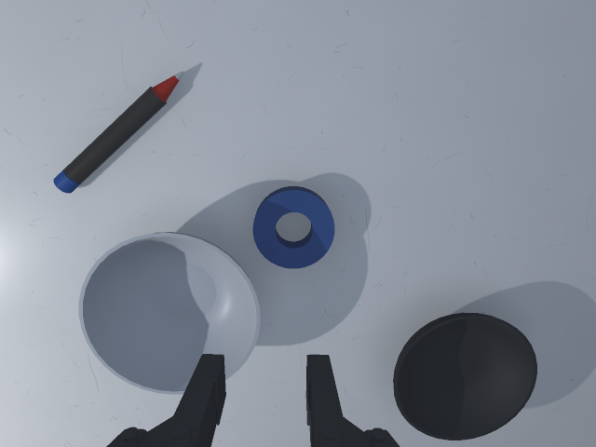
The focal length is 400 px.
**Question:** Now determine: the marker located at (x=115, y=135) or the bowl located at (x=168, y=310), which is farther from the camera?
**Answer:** the bowl

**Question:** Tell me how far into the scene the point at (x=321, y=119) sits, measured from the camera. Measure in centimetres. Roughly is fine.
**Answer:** 33 centimetres

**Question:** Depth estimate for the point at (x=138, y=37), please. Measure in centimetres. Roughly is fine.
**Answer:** 31 centimetres

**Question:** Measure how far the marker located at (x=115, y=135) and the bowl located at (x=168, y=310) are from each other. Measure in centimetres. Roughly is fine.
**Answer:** 16 centimetres

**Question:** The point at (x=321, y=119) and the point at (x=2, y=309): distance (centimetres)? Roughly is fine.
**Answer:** 34 centimetres

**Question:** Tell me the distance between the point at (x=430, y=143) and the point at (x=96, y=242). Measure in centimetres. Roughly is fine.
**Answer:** 31 centimetres

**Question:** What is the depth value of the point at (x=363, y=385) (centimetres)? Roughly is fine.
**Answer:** 40 centimetres

